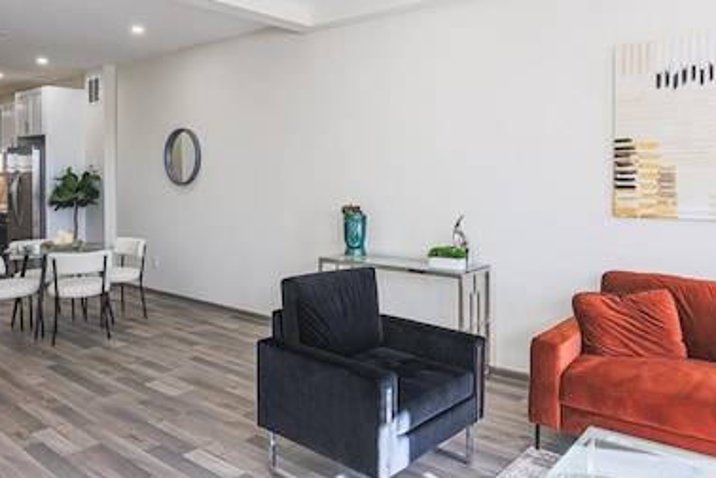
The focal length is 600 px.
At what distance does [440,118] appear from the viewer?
441 centimetres

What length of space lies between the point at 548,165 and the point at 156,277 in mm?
4962

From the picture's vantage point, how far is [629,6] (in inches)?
137

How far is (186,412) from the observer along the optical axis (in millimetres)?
3740

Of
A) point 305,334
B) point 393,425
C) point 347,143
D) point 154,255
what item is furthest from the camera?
point 154,255

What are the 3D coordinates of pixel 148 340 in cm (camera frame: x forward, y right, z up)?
(527, -178, -85)

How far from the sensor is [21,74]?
319 inches

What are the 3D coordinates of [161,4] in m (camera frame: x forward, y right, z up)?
(4.71, -1.56, 1.88)

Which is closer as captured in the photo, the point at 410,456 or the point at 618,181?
the point at 410,456

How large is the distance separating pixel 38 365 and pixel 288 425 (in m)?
2.73

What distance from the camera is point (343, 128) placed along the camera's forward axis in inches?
199

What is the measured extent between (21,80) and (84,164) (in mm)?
2092

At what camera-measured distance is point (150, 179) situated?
704 centimetres

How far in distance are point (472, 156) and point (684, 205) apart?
1419 millimetres

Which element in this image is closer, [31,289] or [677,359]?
[677,359]

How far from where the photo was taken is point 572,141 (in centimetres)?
379

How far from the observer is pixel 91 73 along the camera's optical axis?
294 inches

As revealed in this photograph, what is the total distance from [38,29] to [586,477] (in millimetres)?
5767

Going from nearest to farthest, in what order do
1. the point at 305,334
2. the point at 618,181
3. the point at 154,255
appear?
the point at 305,334 < the point at 618,181 < the point at 154,255

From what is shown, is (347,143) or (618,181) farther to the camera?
(347,143)

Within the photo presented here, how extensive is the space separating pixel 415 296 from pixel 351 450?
230 cm

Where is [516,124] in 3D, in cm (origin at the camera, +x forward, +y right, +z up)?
(402, 108, 79)

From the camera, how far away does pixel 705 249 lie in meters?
3.38
